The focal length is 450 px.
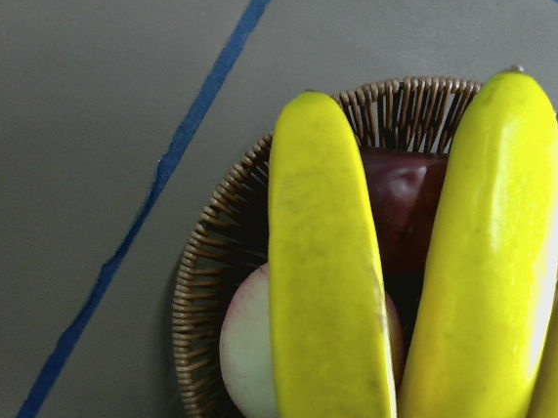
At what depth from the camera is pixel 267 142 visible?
20.8 centimetres

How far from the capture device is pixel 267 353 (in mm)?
175

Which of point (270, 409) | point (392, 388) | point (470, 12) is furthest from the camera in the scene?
point (470, 12)

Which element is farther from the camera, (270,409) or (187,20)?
(187,20)

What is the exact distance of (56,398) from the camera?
0.26 metres

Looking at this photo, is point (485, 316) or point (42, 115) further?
point (42, 115)

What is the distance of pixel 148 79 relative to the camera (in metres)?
0.26

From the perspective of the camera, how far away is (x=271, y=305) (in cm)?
15.2

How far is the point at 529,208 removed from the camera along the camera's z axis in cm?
15.1

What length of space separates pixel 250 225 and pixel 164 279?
66 mm

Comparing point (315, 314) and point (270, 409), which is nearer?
point (315, 314)

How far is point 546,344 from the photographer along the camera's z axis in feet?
0.50

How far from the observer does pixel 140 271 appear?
257mm

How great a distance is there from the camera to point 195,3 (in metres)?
0.26

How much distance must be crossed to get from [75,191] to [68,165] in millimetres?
16

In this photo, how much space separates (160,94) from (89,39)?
2.08 inches

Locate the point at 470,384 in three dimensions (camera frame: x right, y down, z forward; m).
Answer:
(0.061, 0.056, 0.144)

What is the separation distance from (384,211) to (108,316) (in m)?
0.17

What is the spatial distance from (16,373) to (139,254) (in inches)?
3.91

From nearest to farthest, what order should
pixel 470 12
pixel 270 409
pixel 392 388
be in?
pixel 392 388 < pixel 270 409 < pixel 470 12

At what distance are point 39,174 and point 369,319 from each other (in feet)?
0.69

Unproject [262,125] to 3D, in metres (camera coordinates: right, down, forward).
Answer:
(-0.009, -0.047, 0.254)

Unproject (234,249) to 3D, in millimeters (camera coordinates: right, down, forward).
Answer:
(-22, 20, 225)
